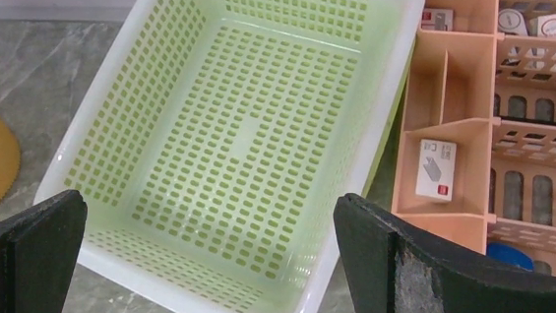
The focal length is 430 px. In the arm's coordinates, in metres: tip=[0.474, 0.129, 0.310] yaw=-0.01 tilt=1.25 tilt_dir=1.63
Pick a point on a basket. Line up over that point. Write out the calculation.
Basket: pixel (227, 131)
Spot straight below the gripper: (284, 274)
Offset right in the picture ~ -0.056 m
Offset up in the picture ~ 0.154 m
Picture right, in the arm's axes = (cos(yaw), sin(yaw)) = (cos(-0.01), sin(-0.01)) = (1.000, -0.010)
Picture up, in the arm's axes = (-sin(yaw), cos(yaw)) = (0.010, 1.000)
Move = offset right * picture right + offset up * picture up = -0.056 * (1.000, -0.010) + 0.154 * (0.010, 1.000) = (-0.054, 0.155) m
Goal = tip + move = (0.474, 0.129) + (-0.054, 0.155) = (0.420, 0.284) m
Length of the move = sqrt((-0.054)**2 + 0.155**2) = 0.164 m
Already lined up (within 0.02 m)? 0.164 >= 0.02, so no
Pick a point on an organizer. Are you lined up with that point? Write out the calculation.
Organizer: pixel (534, 202)
Spot straight below the gripper: (284, 274)
Offset right in the picture ~ 0.236 m
Offset up in the picture ~ 0.060 m
Picture right, in the arm's axes = (cos(yaw), sin(yaw)) = (cos(-0.01), sin(-0.01)) = (1.000, -0.010)
Picture up, in the arm's axes = (-sin(yaw), cos(yaw)) = (0.010, 1.000)
Move = offset right * picture right + offset up * picture up = 0.236 * (1.000, -0.010) + 0.060 * (0.010, 1.000) = (0.237, 0.058) m
Goal = tip + move = (0.474, 0.129) + (0.237, 0.058) = (0.711, 0.187) m
Length of the move = sqrt(0.237**2 + 0.058**2) = 0.244 m
Lined up (within 0.02 m)? 0.244 >= 0.02, so no
